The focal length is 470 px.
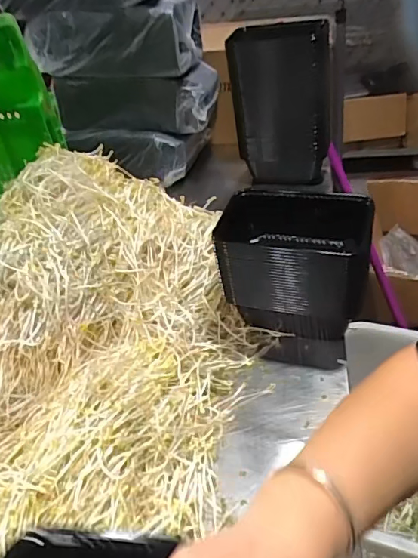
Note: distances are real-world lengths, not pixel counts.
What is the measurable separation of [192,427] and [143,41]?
2.319 feet

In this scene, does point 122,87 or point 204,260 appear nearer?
point 204,260

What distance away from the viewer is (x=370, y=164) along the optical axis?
2.719 metres

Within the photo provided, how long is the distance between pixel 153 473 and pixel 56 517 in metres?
0.096

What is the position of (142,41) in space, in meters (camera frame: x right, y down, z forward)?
(-0.123, -0.444, 0.876)

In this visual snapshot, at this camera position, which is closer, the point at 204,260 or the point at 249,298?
the point at 249,298

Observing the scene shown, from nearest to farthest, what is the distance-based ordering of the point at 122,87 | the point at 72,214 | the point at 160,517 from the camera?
the point at 160,517 → the point at 72,214 → the point at 122,87

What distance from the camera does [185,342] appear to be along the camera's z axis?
61.2 cm

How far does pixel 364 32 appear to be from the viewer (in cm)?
240.0

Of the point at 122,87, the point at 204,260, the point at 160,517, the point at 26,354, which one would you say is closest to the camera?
the point at 160,517

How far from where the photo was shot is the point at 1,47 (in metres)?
0.696

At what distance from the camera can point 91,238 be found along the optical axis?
1.966 feet

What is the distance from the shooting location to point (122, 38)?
2.850ft

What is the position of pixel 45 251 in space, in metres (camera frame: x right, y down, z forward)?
(-0.191, -0.032, 0.560)

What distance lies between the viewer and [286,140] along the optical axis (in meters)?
0.951

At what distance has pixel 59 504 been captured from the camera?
43.8 cm

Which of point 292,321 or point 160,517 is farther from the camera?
point 292,321

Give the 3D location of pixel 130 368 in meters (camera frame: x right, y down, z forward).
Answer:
(-0.088, 0.099, 0.538)

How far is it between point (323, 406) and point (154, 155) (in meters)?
0.675

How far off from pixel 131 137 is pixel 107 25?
0.238 metres

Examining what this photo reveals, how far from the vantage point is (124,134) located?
3.369 feet

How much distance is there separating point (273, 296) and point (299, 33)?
51.0 centimetres

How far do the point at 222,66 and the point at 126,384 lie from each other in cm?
86.9
